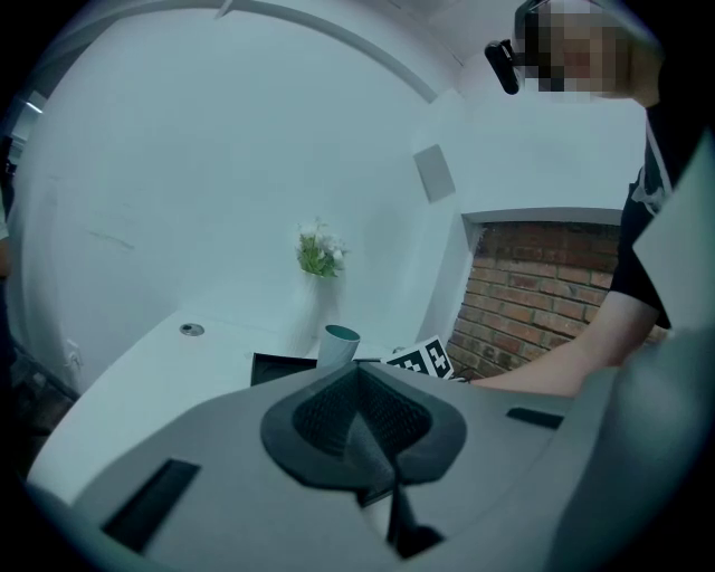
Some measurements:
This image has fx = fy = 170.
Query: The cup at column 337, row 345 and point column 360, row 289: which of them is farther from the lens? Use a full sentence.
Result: Measured from the camera, the farther of the cup at column 337, row 345 and point column 360, row 289 is point column 360, row 289.
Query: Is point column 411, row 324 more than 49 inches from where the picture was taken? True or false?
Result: False
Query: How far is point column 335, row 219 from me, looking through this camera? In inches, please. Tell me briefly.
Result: Point column 335, row 219 is at a depth of 21 inches.
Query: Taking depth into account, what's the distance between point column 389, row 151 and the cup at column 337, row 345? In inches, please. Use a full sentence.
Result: Measured in 3D, the distance from point column 389, row 151 to the cup at column 337, row 345 is 29 inches.
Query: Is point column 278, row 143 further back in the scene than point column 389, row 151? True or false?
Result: False
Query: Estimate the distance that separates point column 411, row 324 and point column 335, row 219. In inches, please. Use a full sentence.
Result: distance from point column 411, row 324 to point column 335, row 219 is roughly 19 inches
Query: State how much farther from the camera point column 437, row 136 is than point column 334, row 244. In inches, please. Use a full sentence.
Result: With point column 334, row 244 set to zero depth, point column 437, row 136 sits at 4 inches.
